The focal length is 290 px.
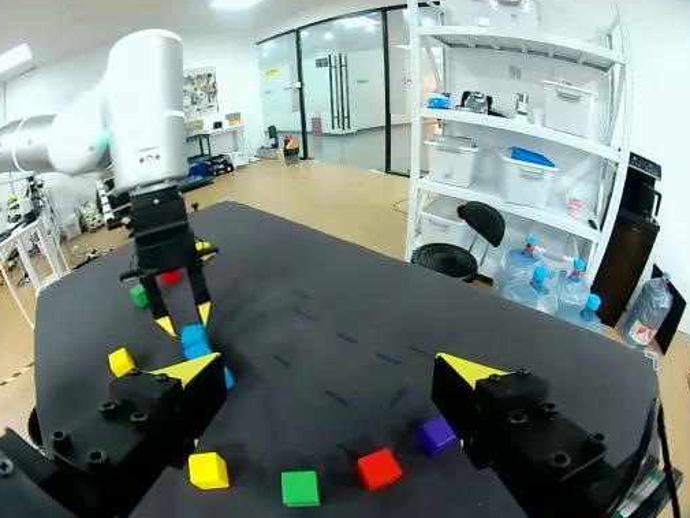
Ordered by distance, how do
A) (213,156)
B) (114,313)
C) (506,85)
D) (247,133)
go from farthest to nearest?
(247,133) → (213,156) → (506,85) → (114,313)

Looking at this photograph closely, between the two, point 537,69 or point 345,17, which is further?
point 345,17

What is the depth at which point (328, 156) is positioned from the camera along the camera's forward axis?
4.116 m

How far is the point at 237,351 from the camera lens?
35.6 centimetres

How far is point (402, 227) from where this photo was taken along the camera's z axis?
2350 mm

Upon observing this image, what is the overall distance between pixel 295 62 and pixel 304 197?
2.434 metres

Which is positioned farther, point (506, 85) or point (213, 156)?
point (213, 156)

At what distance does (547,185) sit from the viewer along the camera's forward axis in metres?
1.100

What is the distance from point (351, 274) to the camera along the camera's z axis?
1.658 ft

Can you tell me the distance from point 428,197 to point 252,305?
153.7cm

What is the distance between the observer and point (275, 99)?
4.174 m

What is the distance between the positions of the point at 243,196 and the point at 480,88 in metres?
2.675

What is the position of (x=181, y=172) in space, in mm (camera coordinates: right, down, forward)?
(-180, -95, 272)

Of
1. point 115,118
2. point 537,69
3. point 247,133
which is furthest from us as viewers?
point 247,133

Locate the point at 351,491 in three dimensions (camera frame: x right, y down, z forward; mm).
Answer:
(8, 216, 204)

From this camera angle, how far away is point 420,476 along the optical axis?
212 millimetres

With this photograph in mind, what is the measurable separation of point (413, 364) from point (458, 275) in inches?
37.00

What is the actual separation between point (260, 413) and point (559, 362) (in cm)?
39.6

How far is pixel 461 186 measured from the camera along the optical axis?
4.739 feet

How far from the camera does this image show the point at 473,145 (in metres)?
1.342

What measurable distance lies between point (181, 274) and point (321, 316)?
31.4 cm

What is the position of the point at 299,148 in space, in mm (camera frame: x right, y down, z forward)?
(-712, -1766, 4333)
